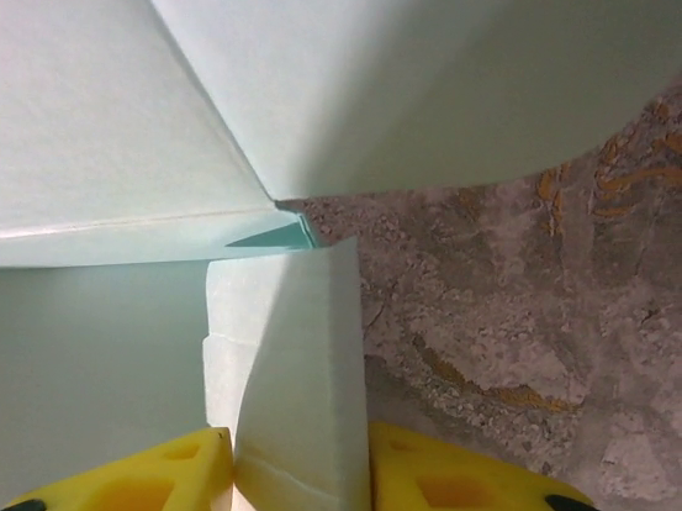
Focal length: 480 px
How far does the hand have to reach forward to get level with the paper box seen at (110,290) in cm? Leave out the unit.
5.0
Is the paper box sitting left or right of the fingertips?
left
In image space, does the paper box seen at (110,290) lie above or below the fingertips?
above
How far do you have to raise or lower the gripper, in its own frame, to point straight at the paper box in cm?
up by 0.8
